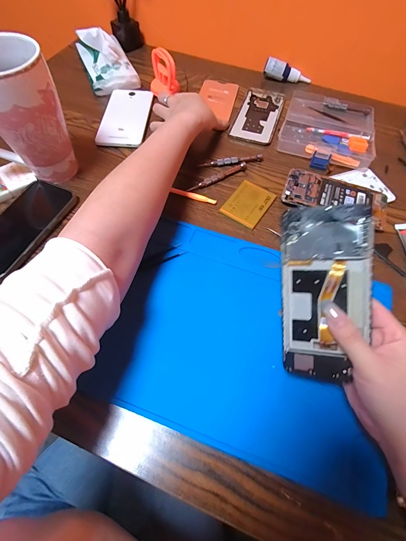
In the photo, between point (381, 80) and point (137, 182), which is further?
point (381, 80)

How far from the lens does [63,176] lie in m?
0.400

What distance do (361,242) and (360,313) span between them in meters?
0.060

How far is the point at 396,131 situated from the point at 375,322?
0.430 m

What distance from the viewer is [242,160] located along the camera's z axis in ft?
1.411

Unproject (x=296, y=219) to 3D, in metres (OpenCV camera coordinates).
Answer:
(0.082, -0.044, 0.241)

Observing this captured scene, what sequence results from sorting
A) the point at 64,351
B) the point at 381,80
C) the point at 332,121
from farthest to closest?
the point at 381,80 > the point at 332,121 > the point at 64,351

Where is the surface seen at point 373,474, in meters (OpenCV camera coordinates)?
(0.149, 0.179, 0.241)

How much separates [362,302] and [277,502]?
18.6 cm

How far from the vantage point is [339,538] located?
0.742ft

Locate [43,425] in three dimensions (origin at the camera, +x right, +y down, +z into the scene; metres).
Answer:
(-0.103, 0.100, 0.178)

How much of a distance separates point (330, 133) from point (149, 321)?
0.437 meters

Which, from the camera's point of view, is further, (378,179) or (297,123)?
(297,123)

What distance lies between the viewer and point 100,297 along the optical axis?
0.219 metres

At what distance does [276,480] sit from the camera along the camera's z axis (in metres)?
0.243

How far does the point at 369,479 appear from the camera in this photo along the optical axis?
0.240 metres

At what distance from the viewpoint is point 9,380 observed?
157 millimetres

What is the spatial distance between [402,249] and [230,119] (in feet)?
1.139

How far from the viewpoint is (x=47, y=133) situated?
13.28 inches

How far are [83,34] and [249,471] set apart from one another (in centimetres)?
74.9

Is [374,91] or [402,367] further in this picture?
[374,91]

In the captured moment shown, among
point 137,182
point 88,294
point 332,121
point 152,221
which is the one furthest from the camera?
point 332,121

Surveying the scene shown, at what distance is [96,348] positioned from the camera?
22.2cm
